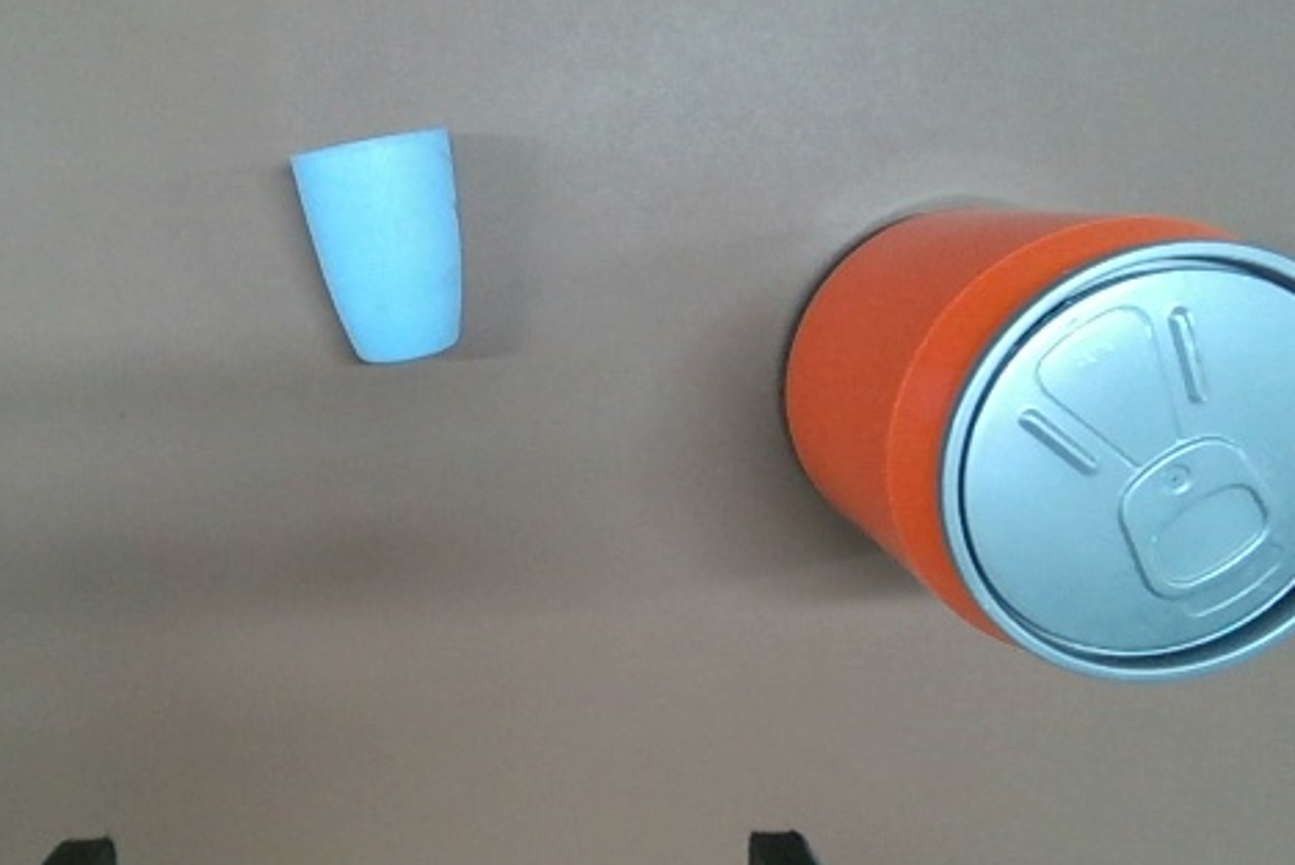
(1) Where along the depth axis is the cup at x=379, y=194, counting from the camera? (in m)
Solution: 0.495 meters
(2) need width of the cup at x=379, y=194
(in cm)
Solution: 6.9 centimeters
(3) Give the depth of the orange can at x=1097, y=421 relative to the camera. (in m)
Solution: 0.377 meters
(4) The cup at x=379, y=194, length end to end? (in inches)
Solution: 4.2 inches
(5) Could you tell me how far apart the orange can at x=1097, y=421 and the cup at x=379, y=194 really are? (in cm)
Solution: 31.3 centimeters
